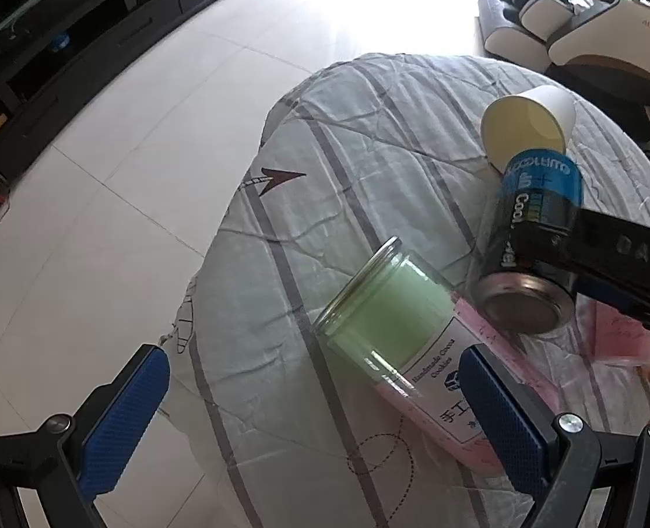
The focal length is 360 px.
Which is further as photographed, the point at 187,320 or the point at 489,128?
the point at 489,128

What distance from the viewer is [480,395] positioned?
9.6cm

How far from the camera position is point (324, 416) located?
0.629 ft

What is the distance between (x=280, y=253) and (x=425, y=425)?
0.428 ft

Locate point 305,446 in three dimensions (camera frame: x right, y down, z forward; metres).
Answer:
(-0.010, 0.104, 0.185)

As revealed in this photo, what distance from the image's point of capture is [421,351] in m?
0.149

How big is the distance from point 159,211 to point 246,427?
3.096ft

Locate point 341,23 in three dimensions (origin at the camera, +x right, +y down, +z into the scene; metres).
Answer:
(0.082, -1.056, 1.323)

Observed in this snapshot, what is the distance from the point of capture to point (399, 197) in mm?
240

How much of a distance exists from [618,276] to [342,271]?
154 mm

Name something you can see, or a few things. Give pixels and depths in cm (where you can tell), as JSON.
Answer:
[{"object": "massage chair", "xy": [611, 24]}, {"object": "TV stand", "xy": [57, 36], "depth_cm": 76.2}, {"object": "tiled floor", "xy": [144, 152], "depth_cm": 103.6}, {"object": "glass jar", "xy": [401, 333]}, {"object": "cloth-covered round table", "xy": [378, 140], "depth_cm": 25.5}]

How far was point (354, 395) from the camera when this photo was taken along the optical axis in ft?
0.646

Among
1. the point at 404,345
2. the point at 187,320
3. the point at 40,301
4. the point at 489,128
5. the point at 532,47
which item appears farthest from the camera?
the point at 532,47

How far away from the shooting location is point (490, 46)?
1.307 metres

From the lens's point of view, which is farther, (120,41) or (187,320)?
(120,41)

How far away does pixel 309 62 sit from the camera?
1.220 meters

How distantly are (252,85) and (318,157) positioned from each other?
1104 millimetres

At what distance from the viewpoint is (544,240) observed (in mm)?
148
